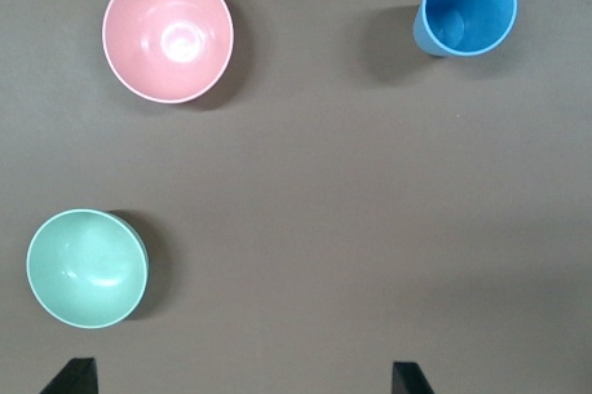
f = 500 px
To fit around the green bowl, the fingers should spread 13 centimetres.
